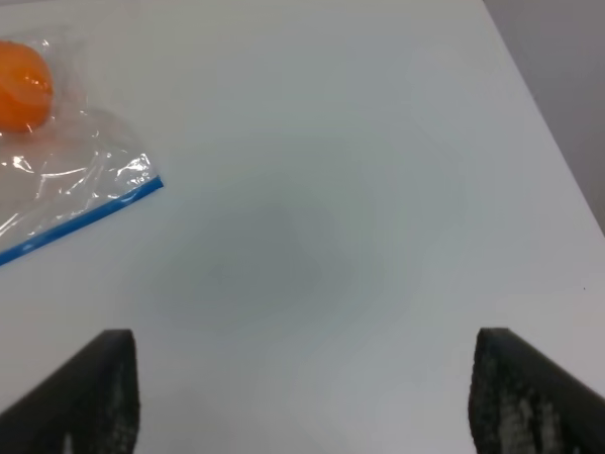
Query: How far away along the pointing direction is the blue zipper strip at (x=153, y=185) from the gripper fingertips? Roughly is fine.
Result: 37 cm
Query: Please report the left/right offset of the blue zipper strip at (x=153, y=185) from the gripper. Roughly is fine.
Result: 10 cm left
